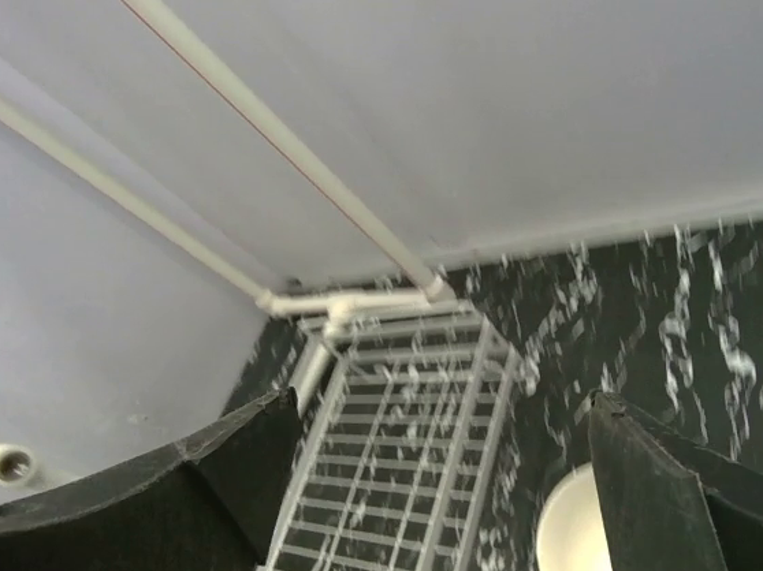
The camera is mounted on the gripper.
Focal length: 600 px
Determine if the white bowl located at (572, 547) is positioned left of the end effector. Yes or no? no
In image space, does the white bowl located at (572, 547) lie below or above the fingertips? below
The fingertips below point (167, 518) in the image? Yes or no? no
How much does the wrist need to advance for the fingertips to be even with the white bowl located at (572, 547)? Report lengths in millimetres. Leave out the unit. 77
